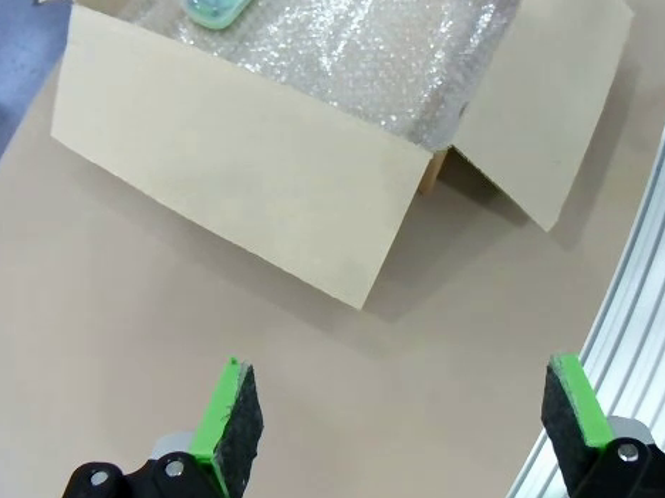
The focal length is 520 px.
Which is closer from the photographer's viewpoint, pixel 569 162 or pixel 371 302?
pixel 569 162

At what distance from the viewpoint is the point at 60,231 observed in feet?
1.475

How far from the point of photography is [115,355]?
1.392 feet

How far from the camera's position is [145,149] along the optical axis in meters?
0.402

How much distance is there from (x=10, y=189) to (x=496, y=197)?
0.477m

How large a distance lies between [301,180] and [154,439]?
255mm

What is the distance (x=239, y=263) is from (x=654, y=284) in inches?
18.10

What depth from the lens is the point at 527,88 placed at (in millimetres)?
337

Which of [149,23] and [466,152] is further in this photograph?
[149,23]

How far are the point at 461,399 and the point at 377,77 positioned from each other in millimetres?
280

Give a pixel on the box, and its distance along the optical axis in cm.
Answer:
[253,165], 37.6 cm

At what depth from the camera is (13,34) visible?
1.648 m

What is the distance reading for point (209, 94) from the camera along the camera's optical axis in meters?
0.374

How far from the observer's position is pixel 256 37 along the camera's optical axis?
1.479ft

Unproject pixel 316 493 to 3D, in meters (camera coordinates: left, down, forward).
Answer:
(0.016, 0.199, 0.388)

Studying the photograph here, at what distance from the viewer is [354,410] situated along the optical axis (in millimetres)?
396

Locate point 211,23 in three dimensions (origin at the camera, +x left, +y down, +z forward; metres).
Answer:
(0.117, -0.209, 0.442)

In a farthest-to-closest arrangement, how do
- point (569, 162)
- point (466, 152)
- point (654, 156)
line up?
point (654, 156) > point (569, 162) > point (466, 152)
